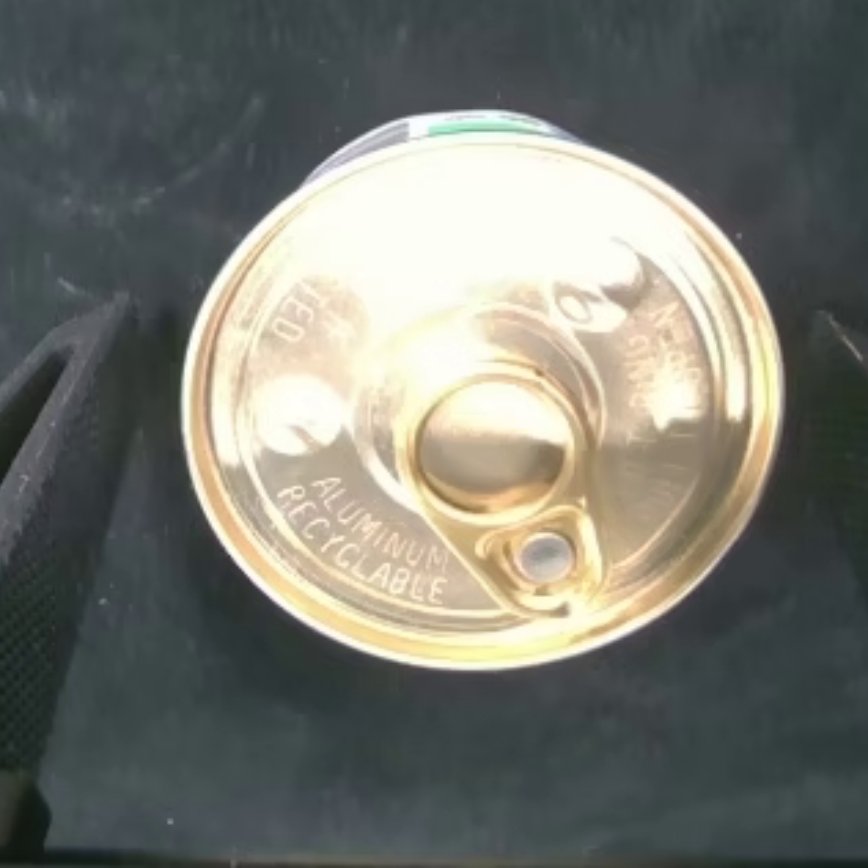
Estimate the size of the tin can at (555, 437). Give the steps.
True span ~ 6.1 cm
Opposite edges: (223, 271), (739, 529)
Span in the image = sqrt((739 - 223)**2 + (529 - 271)**2) = 577 px
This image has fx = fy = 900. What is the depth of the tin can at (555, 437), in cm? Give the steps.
Depth = focal length * true span / span in the image = 900 * 6.1 / 577 = 9.5 cm
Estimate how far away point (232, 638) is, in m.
0.15
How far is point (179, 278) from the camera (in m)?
0.13
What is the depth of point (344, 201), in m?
0.09
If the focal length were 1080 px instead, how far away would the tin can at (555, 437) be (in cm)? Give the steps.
Depth = focal length * true span / span in the image = 1080 * 6.1 / 577 = 11.4 cm
